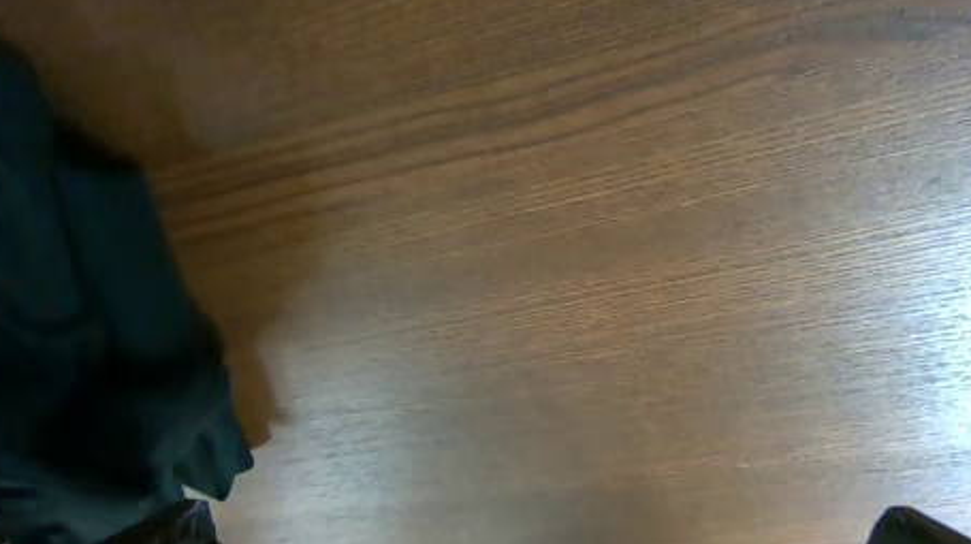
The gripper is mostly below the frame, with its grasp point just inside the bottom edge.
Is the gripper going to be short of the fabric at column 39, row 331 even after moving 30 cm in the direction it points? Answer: nope
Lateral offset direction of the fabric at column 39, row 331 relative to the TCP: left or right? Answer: Left, that's it.
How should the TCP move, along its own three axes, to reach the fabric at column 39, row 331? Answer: It's 23.1 cm to the left, 7.8 cm down and 20.3 cm forward.
